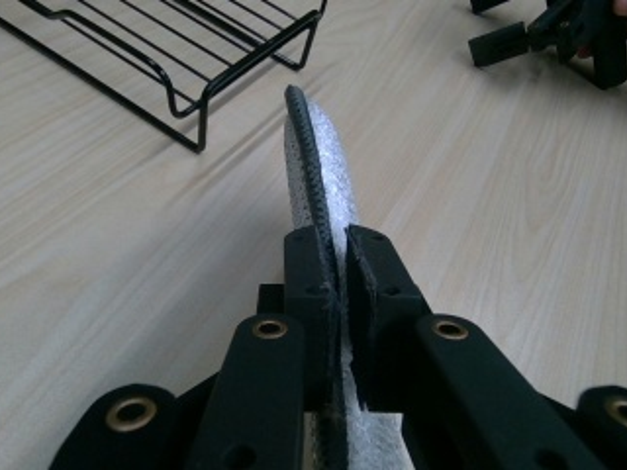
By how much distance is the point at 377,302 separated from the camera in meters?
0.079

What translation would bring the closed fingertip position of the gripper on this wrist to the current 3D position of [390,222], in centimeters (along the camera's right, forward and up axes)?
(3.8, 12.3, 1.5)

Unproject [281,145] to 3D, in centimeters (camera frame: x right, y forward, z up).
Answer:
(-1.9, 24.7, 5.2)

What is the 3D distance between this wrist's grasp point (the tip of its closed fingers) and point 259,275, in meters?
0.089

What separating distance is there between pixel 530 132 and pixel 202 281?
269 mm

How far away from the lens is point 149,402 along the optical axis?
0.188 feet

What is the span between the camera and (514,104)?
341 millimetres

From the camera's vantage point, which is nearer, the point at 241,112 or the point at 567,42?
the point at 241,112

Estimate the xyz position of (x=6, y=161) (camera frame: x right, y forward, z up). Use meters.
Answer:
(-0.145, 0.193, 0.035)

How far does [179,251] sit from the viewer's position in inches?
7.58

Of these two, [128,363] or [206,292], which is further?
[206,292]

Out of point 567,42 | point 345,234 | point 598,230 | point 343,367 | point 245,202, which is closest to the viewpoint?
point 343,367

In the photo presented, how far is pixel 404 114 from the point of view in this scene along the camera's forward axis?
296mm

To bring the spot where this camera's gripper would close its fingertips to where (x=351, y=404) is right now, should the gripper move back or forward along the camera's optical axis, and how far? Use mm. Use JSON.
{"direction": "back", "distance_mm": 26}

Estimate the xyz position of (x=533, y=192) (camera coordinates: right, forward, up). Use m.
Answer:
(0.145, 0.285, 0.028)

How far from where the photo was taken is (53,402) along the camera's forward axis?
14.7 centimetres

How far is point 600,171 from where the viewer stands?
0.319 metres

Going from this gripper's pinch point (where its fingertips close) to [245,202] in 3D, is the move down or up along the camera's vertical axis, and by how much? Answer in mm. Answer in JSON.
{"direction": "up", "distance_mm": 24}

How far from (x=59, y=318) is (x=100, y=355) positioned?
23mm

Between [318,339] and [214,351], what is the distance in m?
0.105

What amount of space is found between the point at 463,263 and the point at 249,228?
11.7 centimetres

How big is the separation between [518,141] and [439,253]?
0.136 metres

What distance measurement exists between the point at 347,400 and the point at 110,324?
119mm

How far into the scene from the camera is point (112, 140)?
0.217m

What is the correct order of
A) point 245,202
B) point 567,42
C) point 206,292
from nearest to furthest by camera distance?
1. point 206,292
2. point 245,202
3. point 567,42

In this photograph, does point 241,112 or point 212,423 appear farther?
point 241,112

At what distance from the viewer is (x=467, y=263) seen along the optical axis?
0.773 ft
